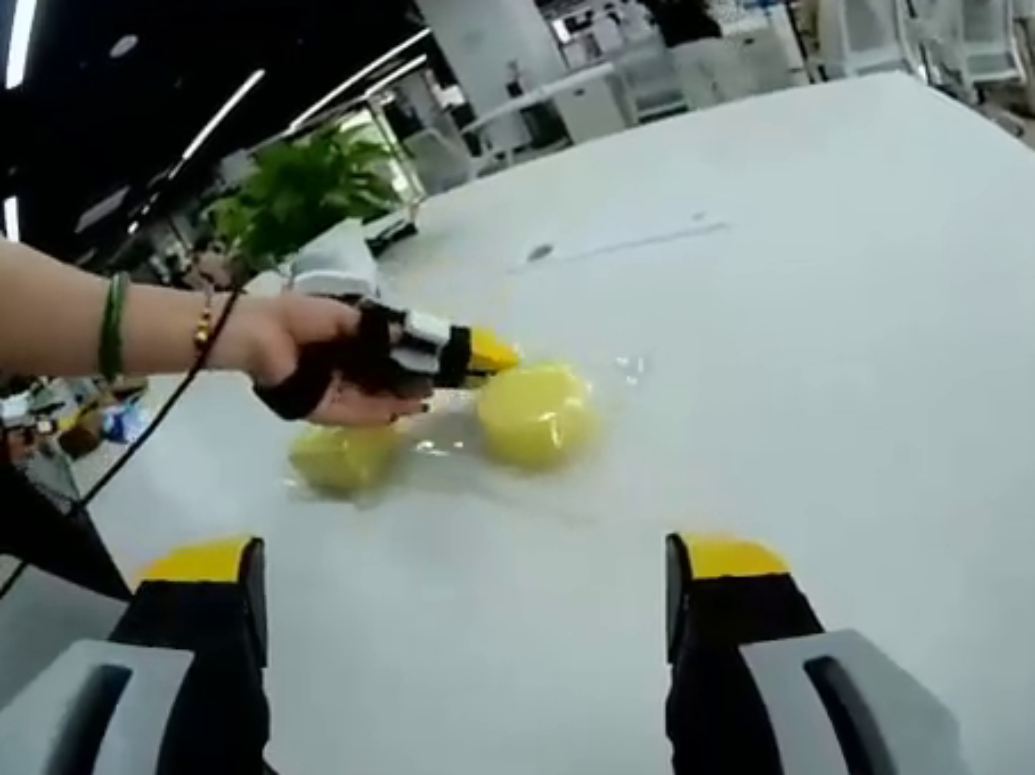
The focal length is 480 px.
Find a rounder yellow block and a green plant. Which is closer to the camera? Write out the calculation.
Rounder yellow block: pixel (536, 413), depth ≈ 30.2 cm
Green plant: pixel (304, 185), depth ≈ 80.6 cm
Compare the depths: 30.2 < 80.6
Answer: rounder yellow block
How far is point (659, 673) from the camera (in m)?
0.159
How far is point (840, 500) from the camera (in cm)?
17.4
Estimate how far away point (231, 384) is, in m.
0.832
